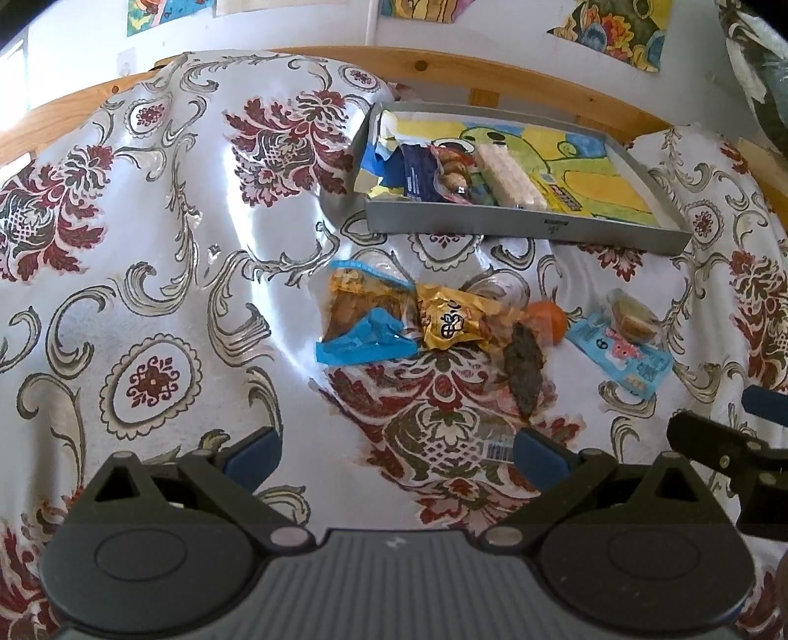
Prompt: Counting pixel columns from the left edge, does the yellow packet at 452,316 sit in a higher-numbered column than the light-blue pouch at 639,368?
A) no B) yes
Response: A

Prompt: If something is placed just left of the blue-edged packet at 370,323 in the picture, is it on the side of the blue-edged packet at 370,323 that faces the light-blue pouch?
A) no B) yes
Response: A

